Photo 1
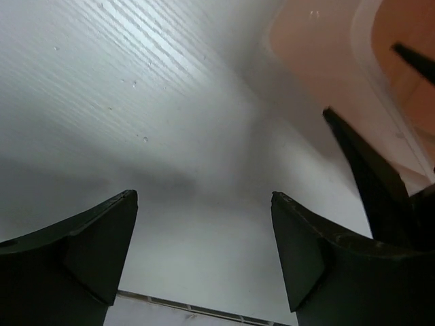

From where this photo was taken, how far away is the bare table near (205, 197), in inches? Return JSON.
{"estimate_in": 10}
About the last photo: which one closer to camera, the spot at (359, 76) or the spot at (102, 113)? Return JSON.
{"estimate": "spot at (102, 113)"}
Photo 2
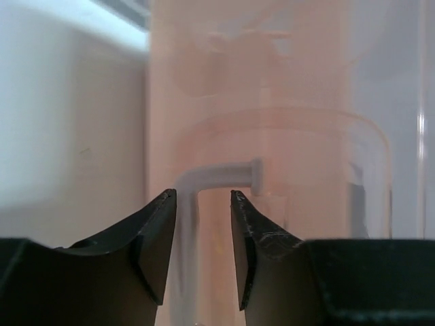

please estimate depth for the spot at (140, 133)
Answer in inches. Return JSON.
{"estimate_in": 14}
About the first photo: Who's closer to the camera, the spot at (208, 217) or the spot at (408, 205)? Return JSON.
{"estimate": "spot at (408, 205)"}
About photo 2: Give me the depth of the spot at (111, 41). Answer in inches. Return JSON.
{"estimate_in": 12}
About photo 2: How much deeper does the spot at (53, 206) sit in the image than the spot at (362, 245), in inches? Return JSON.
{"estimate_in": 8}
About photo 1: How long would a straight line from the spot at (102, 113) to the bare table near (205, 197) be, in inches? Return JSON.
{"estimate_in": 5}
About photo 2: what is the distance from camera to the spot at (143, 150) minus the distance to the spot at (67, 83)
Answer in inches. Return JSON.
{"estimate_in": 4}
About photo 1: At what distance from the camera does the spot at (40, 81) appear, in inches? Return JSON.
{"estimate_in": 7}
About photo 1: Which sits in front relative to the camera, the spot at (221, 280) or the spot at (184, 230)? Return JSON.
{"estimate": "spot at (184, 230)"}
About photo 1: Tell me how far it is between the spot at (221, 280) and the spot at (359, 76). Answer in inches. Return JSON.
{"estimate_in": 11}
